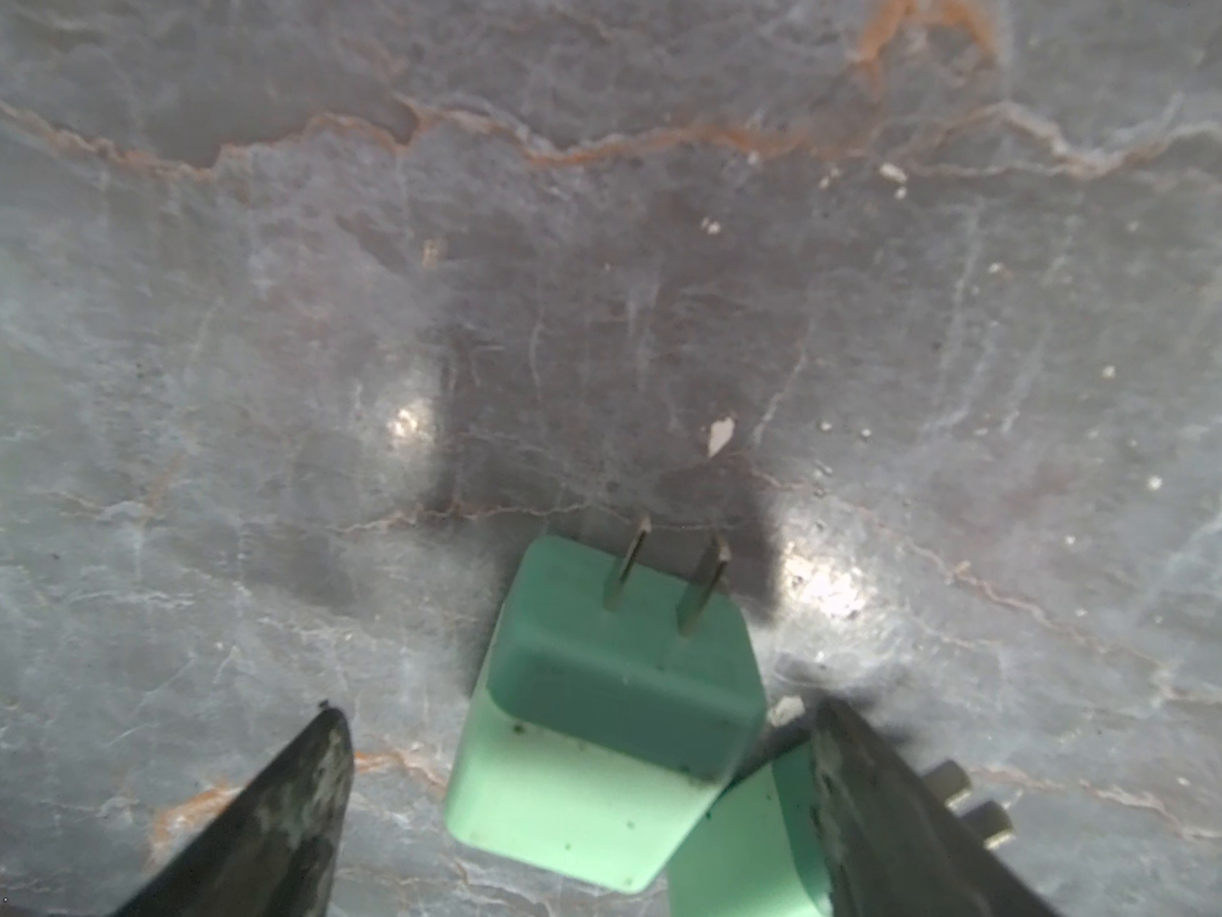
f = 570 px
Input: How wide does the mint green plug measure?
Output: 1.6 inches
